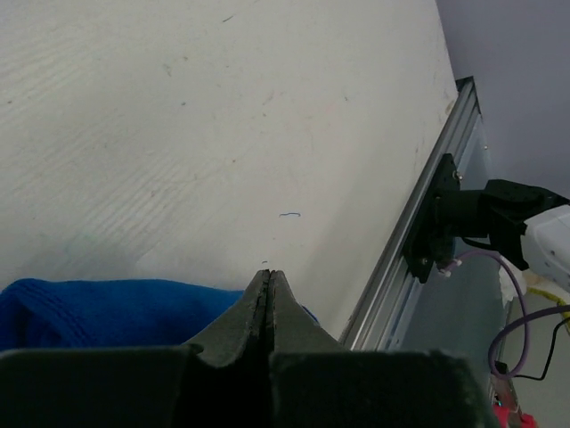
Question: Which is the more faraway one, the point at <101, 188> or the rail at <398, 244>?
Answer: The rail at <398, 244> sits farther back.

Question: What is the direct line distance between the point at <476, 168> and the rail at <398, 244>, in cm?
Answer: 34.2 centimetres or so.

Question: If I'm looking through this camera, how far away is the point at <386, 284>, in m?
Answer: It's about 0.393 metres away.

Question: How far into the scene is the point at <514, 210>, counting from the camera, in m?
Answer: 0.383 metres, roughly.

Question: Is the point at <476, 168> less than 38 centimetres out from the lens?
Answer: no

